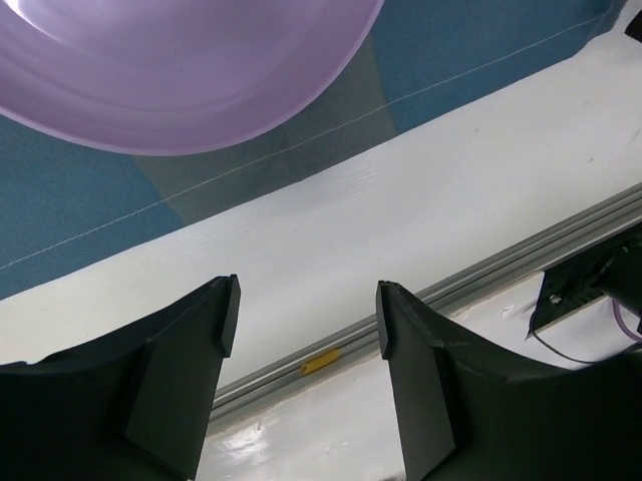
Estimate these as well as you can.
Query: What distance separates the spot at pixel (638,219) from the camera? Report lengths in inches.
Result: 15.8 in
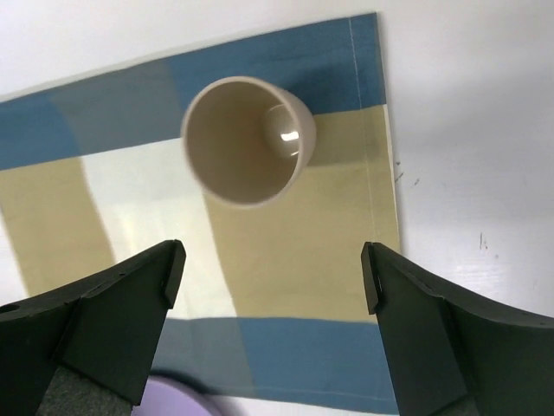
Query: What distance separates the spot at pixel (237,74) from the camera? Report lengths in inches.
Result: 11.7 in
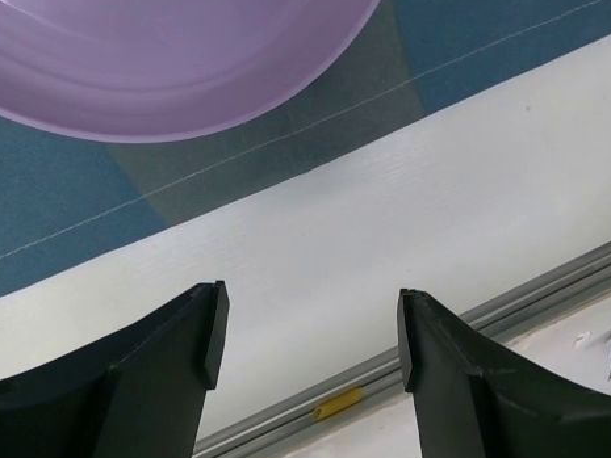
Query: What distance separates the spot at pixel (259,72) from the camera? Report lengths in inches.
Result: 8.3 in
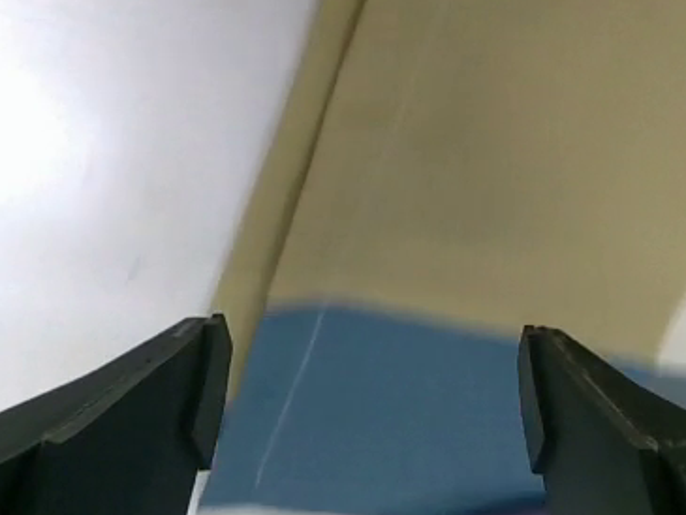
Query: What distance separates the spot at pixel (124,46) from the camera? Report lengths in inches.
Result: 8.0 in
